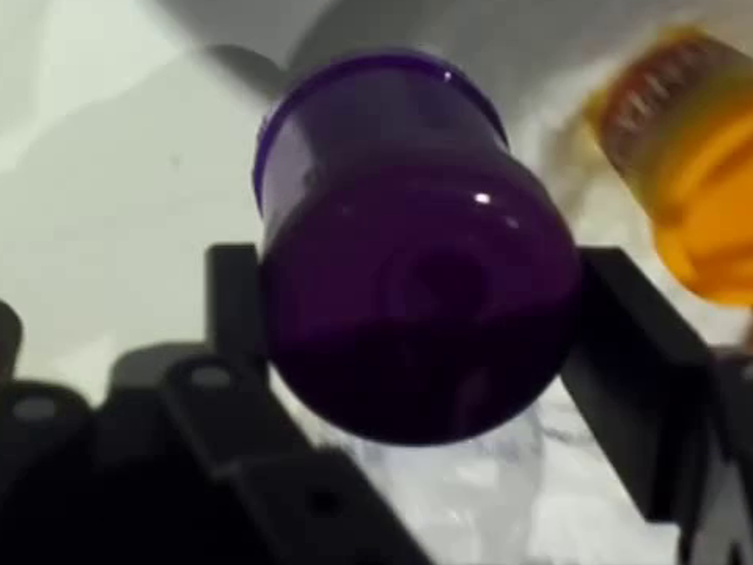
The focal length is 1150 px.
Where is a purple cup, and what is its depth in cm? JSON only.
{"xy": [417, 244], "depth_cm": 15.3}
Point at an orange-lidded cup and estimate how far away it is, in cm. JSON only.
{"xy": [752, 155], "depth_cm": 23.0}
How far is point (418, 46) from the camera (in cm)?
27.0
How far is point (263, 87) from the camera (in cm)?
27.2
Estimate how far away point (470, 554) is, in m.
0.282
